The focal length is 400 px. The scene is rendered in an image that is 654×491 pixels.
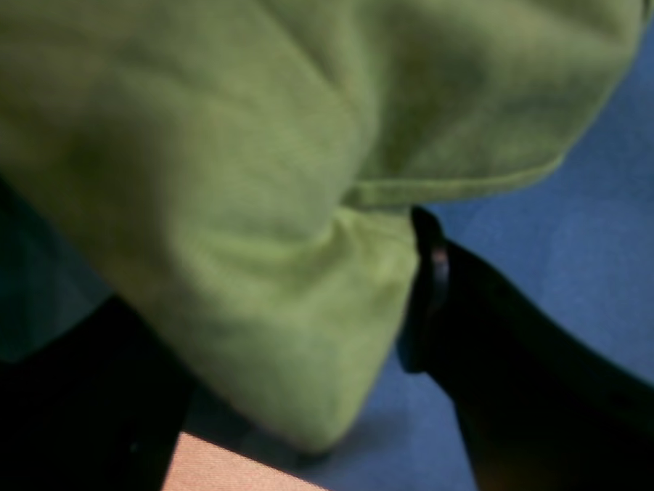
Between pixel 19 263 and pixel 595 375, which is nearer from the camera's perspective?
pixel 595 375

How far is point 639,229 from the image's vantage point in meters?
0.125

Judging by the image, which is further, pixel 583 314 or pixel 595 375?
pixel 583 314

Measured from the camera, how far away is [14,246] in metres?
0.117

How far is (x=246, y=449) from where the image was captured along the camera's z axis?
0.132 meters

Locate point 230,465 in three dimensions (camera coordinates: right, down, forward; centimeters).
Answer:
(-3.2, 7.4, 13.2)

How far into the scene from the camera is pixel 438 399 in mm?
130

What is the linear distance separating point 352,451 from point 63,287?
0.345 ft

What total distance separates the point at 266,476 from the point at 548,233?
121 mm

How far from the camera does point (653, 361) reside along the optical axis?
0.128m

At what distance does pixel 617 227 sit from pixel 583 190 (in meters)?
0.016

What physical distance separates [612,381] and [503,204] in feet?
0.235

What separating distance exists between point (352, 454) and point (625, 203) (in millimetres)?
119

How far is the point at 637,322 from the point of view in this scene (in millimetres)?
128

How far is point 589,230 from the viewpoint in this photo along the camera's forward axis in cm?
12.5

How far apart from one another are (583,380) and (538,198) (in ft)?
0.261

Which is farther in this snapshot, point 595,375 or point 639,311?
point 639,311

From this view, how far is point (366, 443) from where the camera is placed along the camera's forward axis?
0.132 meters

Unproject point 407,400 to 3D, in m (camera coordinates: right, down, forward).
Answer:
(0.026, 0.051, 0.130)

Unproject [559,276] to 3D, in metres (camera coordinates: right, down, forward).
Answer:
(0.072, 0.010, 0.123)

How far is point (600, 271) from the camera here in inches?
4.99
